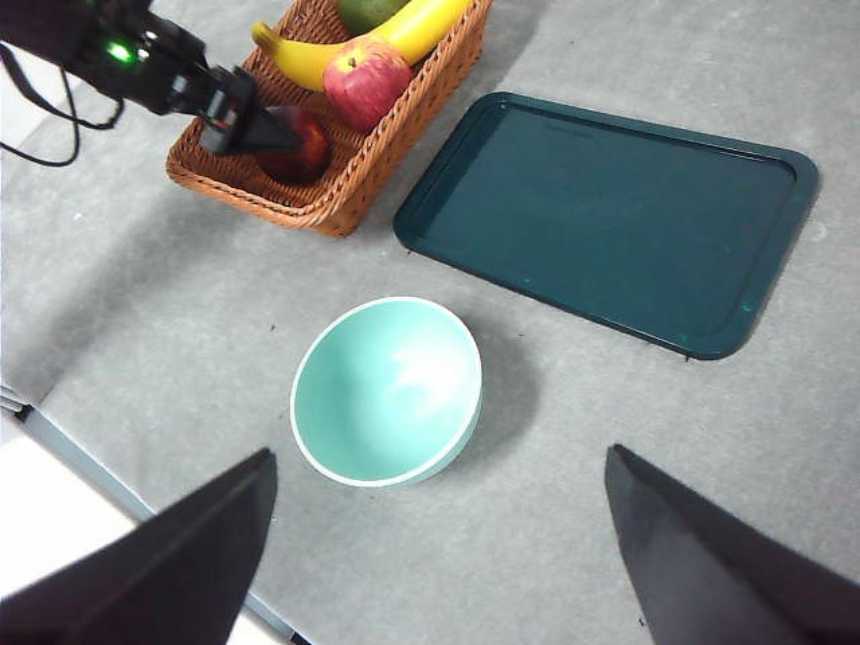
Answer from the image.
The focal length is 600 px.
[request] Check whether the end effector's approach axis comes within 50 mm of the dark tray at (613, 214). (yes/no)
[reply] No
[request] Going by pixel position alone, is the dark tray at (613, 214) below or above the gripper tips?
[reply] Above
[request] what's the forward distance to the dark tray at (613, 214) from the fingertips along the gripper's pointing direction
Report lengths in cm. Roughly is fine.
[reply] 32 cm
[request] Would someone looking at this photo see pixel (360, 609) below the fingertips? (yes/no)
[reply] Yes
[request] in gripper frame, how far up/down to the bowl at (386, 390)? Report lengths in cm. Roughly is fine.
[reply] Down 12 cm
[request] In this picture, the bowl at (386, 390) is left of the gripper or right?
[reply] Left
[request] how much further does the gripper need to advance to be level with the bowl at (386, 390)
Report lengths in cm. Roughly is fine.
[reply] 27 cm
